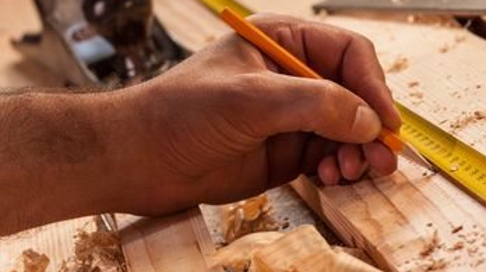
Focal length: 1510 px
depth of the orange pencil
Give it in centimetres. 77.7 centimetres.
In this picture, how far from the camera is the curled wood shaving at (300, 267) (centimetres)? 69.5 centimetres.
